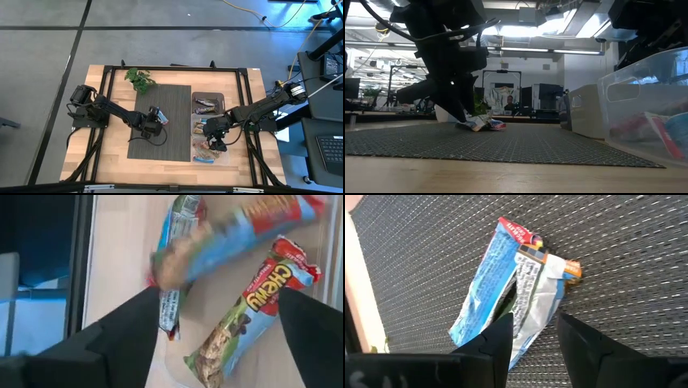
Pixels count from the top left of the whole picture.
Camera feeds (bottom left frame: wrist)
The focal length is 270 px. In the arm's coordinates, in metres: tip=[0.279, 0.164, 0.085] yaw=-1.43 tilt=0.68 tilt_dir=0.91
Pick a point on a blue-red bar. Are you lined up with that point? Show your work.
Blue-red bar: pixel (242, 223)
Going straight down, the gripper lands at: (265, 295)
Offset right in the image ~ -0.012 m
Offset up in the image ~ 0.044 m
Image right, in the arm's axes = (cos(yaw), sin(yaw)) = (cos(-1.43), sin(-1.43)) = (0.140, -0.990)
Image up, in the arm's axes = (-sin(yaw), cos(yaw)) = (0.990, 0.140)
Move = offset right * image right + offset up * image up = -0.012 * (0.140, -0.990) + 0.044 * (0.990, 0.140) = (0.042, 0.018) m
New position = tip + move = (0.279, 0.164) + (0.042, 0.018) = (0.321, 0.182) m
Distance to move = sqrt(0.042**2 + 0.018**2) = 0.046 m
Lined up (within 0.02 m)? 0.046 >= 0.02, so no
